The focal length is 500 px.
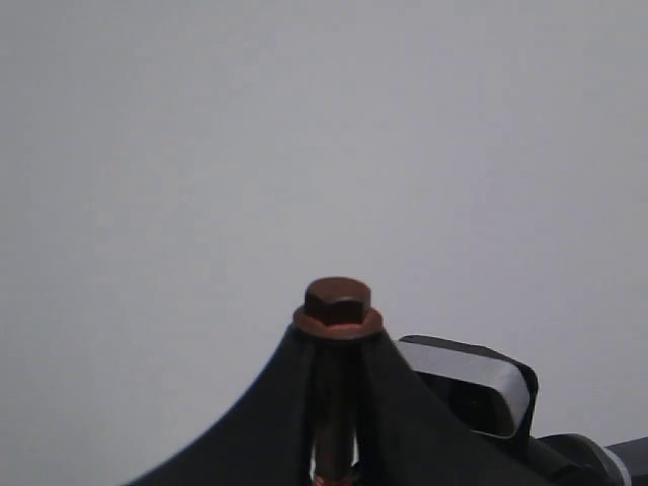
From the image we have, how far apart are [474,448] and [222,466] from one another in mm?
34

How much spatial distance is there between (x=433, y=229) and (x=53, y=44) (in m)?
0.57

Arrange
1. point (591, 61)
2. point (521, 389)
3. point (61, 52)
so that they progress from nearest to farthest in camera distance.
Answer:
point (521, 389), point (591, 61), point (61, 52)

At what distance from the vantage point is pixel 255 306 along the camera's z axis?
68.3 cm

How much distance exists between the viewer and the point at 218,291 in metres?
0.69

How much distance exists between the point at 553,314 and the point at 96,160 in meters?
0.63

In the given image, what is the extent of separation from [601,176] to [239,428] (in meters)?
0.61

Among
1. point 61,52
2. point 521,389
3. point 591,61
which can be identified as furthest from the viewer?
point 61,52

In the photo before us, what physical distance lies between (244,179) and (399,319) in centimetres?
27.2

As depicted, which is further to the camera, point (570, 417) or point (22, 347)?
point (22, 347)

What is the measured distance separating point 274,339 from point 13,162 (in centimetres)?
44.2

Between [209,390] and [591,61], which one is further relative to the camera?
[209,390]

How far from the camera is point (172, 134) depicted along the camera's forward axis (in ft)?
2.23

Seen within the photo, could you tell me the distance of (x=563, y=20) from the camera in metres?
0.58

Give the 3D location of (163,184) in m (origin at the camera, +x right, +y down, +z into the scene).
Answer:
(-0.221, -0.050, 0.686)

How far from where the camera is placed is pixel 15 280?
723 millimetres

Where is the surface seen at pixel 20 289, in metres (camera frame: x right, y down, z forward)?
(-0.436, 0.097, 0.723)

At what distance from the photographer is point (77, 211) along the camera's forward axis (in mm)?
704

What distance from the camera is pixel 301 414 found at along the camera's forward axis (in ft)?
0.27

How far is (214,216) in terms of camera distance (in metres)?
0.68

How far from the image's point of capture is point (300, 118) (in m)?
0.65

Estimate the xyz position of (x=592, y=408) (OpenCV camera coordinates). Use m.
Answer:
(0.323, 0.226, 0.610)

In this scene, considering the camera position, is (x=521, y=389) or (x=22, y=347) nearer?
(x=521, y=389)
